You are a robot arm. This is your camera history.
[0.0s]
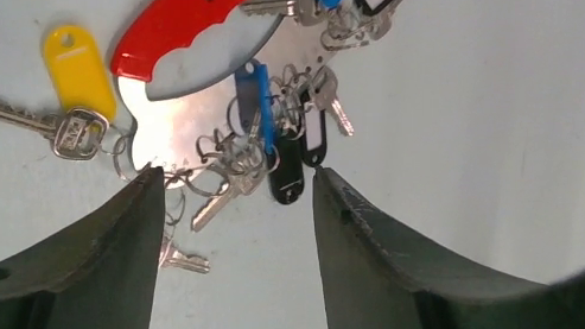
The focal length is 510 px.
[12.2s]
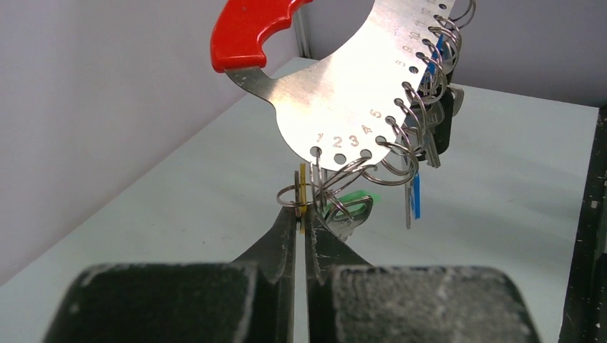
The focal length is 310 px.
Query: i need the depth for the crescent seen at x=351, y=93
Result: 132 mm
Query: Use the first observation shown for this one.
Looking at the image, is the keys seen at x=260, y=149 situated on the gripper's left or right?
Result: right
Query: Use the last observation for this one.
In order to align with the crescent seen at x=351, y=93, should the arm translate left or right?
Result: right
